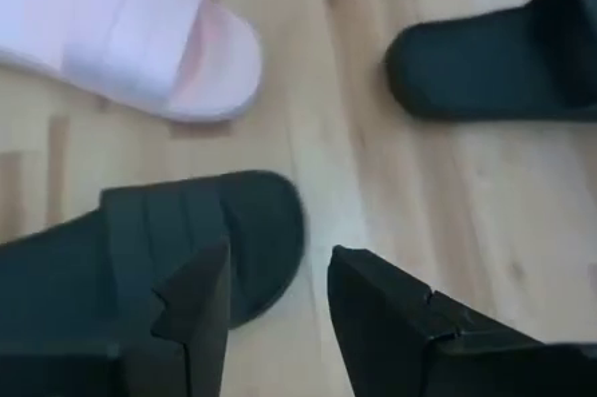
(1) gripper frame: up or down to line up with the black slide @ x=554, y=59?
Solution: Up.
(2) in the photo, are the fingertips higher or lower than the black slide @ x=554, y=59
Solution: Lower.
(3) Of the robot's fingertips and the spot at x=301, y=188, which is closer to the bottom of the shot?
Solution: The robot's fingertips.
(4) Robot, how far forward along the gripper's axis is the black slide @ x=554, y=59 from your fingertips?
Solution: 0.235 m.
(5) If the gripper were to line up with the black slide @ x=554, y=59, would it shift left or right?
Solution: Right.
